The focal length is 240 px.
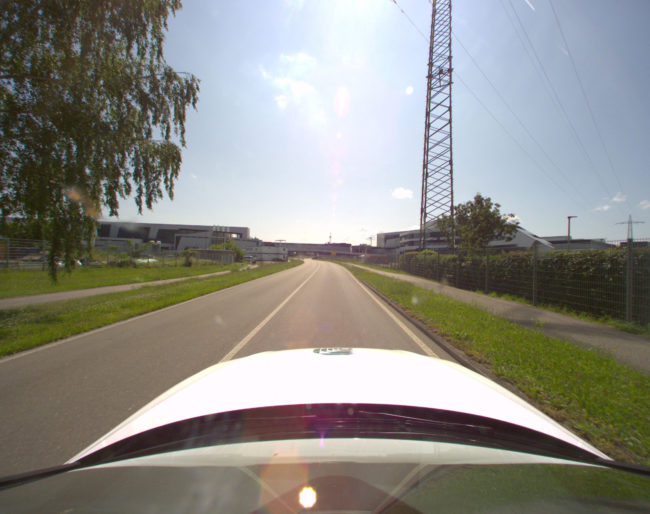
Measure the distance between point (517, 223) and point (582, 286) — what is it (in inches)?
350

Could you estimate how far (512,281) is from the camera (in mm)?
9656

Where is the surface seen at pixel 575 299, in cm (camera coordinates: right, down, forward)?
(724, 128, 714)

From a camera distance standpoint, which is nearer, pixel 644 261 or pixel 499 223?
pixel 644 261

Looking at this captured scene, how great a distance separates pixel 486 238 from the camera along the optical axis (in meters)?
14.3

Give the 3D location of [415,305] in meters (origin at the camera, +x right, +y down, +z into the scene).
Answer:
(2.35, 1.34, 6.66)

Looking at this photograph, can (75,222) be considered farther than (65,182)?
Yes

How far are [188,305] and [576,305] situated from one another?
465 inches

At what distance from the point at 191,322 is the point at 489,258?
39.0ft

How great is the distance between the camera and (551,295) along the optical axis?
793 cm

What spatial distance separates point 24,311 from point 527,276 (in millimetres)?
15908

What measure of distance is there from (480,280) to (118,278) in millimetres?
24922

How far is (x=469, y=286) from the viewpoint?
38.8ft

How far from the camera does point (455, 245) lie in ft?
49.2

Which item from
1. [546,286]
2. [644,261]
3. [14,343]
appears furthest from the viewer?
[546,286]

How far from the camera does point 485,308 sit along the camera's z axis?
7.13 metres

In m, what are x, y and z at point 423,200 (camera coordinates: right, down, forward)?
(11.29, -6.55, 29.29)

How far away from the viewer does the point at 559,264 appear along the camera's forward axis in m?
7.65

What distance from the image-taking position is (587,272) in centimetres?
669

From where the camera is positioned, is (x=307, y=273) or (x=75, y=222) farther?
(x=307, y=273)

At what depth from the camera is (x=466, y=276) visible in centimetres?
1311

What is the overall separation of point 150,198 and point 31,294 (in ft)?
27.3

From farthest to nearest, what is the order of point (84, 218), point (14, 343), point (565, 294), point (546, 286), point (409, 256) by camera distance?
point (409, 256) > point (84, 218) > point (546, 286) > point (565, 294) > point (14, 343)
